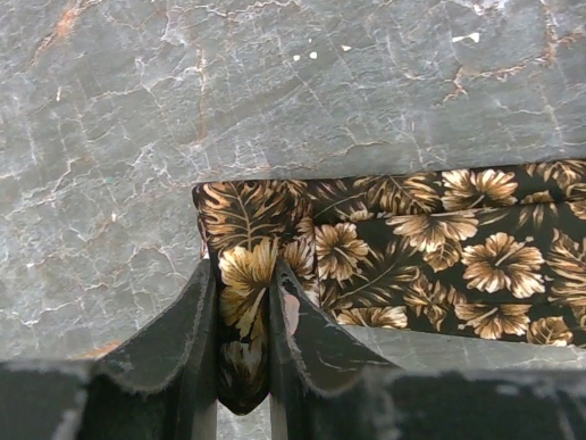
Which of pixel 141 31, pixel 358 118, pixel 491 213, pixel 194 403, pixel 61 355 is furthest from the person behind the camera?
pixel 61 355

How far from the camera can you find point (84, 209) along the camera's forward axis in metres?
0.24

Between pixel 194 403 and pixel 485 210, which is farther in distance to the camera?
pixel 485 210

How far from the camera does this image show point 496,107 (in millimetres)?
182

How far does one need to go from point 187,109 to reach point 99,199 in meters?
0.07

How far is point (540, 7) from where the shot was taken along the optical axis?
0.580ft

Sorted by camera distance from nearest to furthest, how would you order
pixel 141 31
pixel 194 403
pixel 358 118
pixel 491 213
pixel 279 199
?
pixel 194 403 < pixel 279 199 < pixel 491 213 < pixel 358 118 < pixel 141 31

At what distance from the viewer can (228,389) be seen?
11.6 cm

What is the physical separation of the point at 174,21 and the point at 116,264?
0.12 m

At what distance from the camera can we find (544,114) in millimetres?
178

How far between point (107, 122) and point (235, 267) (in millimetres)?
155

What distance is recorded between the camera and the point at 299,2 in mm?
203

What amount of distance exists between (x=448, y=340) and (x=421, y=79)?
99 millimetres

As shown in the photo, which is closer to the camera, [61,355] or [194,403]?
[194,403]

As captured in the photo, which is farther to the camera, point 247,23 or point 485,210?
point 247,23

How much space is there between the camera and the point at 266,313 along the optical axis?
4.65 inches

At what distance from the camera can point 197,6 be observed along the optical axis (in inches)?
8.54

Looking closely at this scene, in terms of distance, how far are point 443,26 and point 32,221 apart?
21.9cm

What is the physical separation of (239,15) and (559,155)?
138 millimetres

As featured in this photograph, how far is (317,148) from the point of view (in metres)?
0.20

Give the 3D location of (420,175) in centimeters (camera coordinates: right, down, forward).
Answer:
(4.7, -1.7, 18.7)

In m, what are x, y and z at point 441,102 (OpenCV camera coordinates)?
(0.055, -0.044, 0.188)

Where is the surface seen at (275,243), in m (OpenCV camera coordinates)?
(-0.005, 0.006, 0.120)
